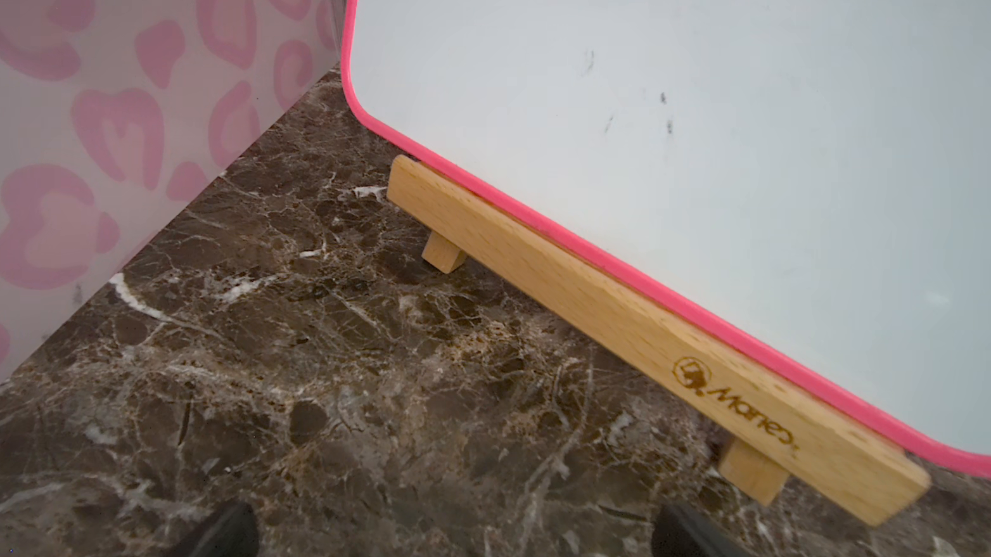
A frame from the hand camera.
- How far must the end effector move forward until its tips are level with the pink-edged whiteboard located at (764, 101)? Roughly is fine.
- 5 centimeters
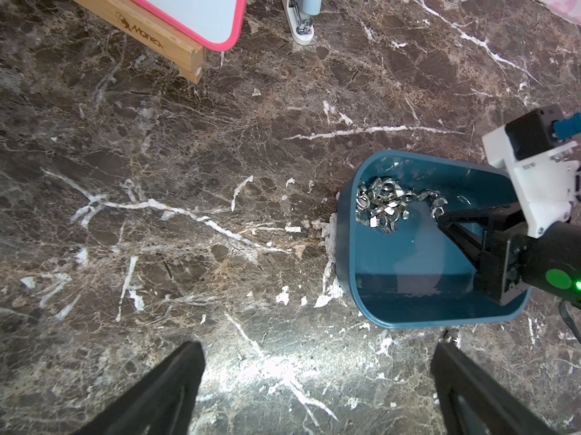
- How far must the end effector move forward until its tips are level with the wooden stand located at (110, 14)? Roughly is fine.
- 18 centimeters
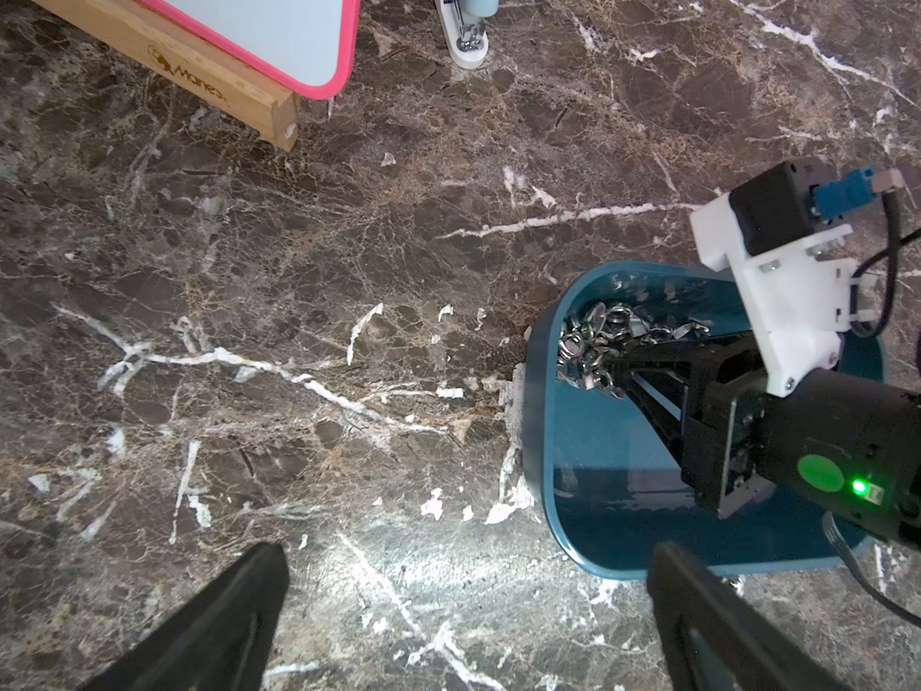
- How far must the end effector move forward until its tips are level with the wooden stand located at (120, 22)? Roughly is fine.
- 16 centimeters
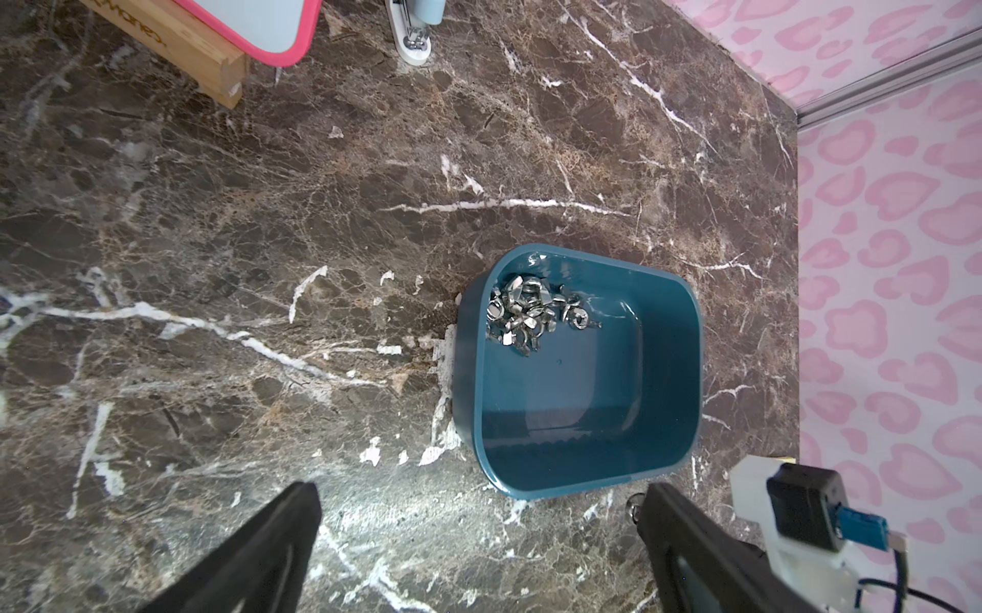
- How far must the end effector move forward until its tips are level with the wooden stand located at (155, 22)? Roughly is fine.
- 13 centimeters
